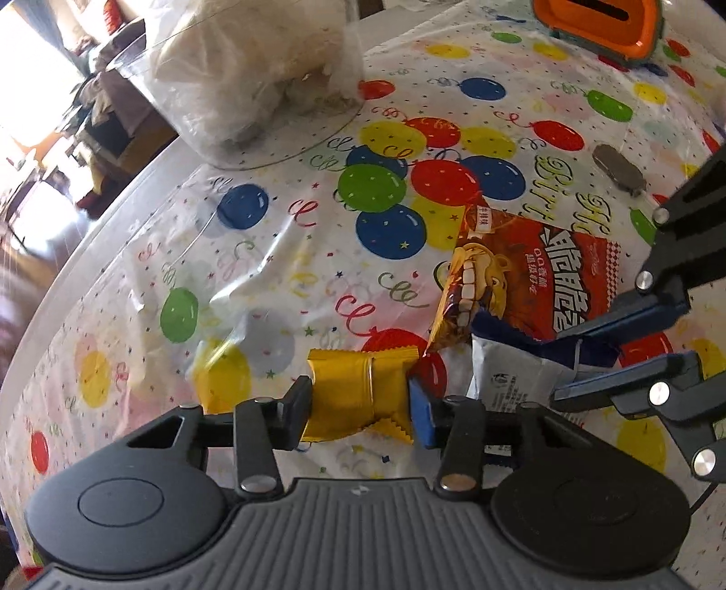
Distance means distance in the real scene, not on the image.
The estimated distance from the point at (x=159, y=309) to the point at (x=385, y=165) is 8.0 inches.
In the real scene, the point at (x=146, y=128) and the point at (x=568, y=93) are separated by 66.5 inches, point to point.
Seen from the camera, the point at (x=400, y=43) lies at a depth of 13.4 inches.
The camera is separated from the point at (x=353, y=255) by 8.3 inches.
